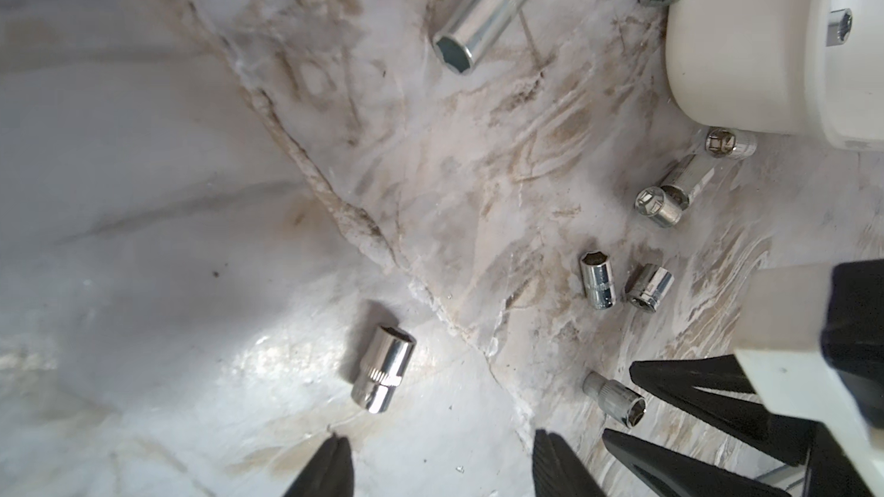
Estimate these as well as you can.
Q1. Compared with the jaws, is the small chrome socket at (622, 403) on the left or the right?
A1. Right

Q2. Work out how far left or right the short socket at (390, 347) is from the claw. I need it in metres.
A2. 0.018 metres left

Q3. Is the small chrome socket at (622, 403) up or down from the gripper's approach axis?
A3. Down

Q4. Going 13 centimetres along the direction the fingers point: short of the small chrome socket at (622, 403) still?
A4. No

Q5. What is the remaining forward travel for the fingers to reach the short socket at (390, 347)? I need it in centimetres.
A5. 4.0 centimetres

